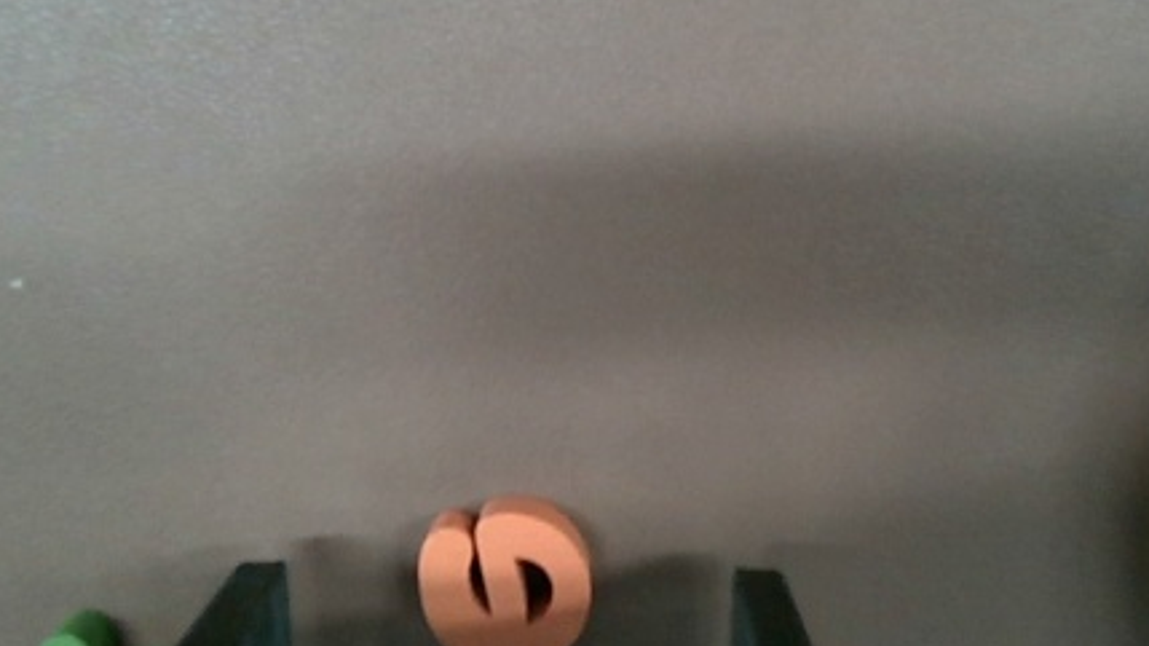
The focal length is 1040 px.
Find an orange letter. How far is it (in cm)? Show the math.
Pixel: (504, 580)
Opposite edges: (421, 595), (591, 574)
Size in pixels = sqrt((591 - 421)^2 + (595 - 574)^2) = 171 px
Real size ≈ 2.6 cm
Depth = focal length * real size / size in pixels = 1040 * 2.6 / 171 = 15.8 cm
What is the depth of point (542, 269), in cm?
15.6
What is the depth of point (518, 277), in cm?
15.6
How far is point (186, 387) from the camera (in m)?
0.159
